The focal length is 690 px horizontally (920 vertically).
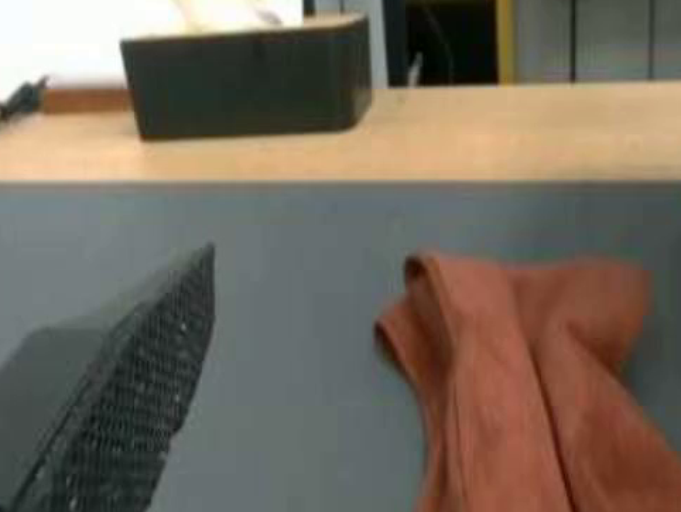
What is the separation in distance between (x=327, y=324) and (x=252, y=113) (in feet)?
1.172

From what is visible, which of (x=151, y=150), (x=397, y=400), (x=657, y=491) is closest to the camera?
(x=657, y=491)

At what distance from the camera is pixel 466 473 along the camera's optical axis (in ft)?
0.710

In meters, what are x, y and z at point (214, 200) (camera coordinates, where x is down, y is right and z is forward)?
(-0.033, -0.098, 0.571)

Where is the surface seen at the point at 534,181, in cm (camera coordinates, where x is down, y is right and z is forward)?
(-4.2, 14.7, 50.6)

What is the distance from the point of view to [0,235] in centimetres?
56.8

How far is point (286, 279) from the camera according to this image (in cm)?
43.6

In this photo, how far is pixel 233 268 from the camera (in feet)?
1.518

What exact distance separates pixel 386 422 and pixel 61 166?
19.60 inches

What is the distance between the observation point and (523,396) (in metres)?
0.235

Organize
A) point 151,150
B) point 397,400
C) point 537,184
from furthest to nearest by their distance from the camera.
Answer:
point 151,150
point 537,184
point 397,400

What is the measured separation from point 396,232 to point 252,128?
28.2cm

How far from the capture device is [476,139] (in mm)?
607

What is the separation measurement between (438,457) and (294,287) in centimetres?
19.3

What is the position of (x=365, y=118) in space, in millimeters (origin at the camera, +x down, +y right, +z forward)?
(-106, 28, 714)

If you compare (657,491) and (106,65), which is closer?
(657,491)

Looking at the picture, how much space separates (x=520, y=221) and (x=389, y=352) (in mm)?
150

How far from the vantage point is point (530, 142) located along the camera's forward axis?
23.13 inches

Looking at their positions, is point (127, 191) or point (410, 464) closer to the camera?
point (410, 464)

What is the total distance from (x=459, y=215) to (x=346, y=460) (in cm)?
21.9

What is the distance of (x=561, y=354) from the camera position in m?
0.256

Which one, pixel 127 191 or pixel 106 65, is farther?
pixel 106 65

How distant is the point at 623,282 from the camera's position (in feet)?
1.027
